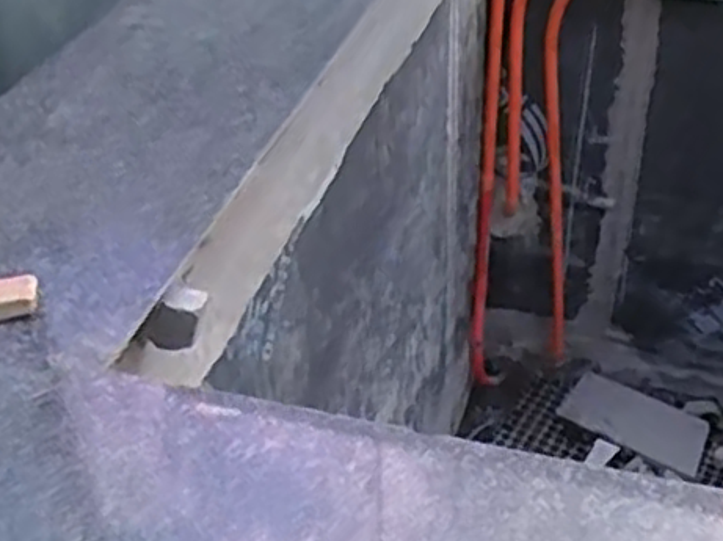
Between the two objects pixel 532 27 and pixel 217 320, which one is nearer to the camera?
pixel 217 320

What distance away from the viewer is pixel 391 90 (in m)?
1.10

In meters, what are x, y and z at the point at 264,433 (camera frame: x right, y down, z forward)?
(-0.046, 0.078, 0.466)

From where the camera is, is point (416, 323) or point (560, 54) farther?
point (560, 54)

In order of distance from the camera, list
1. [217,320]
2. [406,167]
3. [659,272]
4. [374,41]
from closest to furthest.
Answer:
[217,320] → [374,41] → [406,167] → [659,272]

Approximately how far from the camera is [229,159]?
2.167 feet

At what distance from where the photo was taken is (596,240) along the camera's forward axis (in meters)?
1.75

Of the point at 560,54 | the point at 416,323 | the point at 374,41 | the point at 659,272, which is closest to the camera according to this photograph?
the point at 374,41

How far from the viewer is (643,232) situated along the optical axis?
67.65 inches

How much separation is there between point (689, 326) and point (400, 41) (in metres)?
1.01

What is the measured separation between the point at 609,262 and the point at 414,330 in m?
0.53

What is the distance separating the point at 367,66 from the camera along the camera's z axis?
0.98 meters

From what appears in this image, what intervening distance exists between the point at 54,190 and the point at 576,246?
1.29 meters

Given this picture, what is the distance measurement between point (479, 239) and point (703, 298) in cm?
44.1

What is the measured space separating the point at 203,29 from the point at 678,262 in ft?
3.87

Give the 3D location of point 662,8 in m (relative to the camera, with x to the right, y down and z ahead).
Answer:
(0.473, -0.412, 1.469)

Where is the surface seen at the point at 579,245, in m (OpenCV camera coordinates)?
(0.410, -0.047, 1.778)

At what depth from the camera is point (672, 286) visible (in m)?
1.78

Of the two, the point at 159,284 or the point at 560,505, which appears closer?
the point at 560,505

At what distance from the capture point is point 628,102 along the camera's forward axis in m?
1.59

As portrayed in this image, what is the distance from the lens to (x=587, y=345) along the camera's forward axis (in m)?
1.92

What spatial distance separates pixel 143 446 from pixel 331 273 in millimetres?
547

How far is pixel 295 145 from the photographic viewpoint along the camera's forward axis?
838mm
